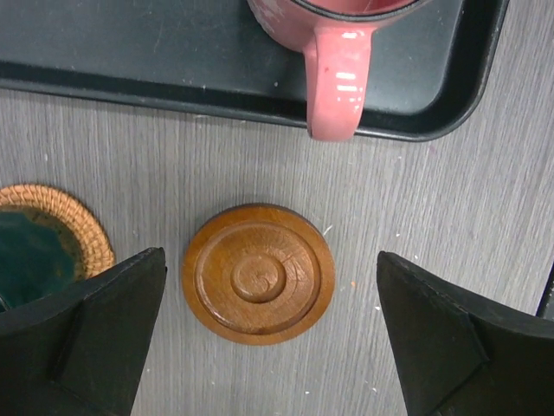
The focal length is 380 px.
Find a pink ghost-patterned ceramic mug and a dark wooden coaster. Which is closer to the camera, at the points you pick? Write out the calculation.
Pink ghost-patterned ceramic mug: pixel (323, 28), depth ≈ 12.6 cm
Dark wooden coaster: pixel (259, 264), depth ≈ 26.8 cm
Comparison: 12.6 < 26.8
Closer: pink ghost-patterned ceramic mug
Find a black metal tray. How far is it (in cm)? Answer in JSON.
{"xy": [180, 55], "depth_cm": 23.1}
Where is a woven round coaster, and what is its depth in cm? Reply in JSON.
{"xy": [37, 197], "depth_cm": 24.9}
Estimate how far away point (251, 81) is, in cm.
23.7
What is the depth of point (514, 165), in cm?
25.9
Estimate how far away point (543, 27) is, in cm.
23.3
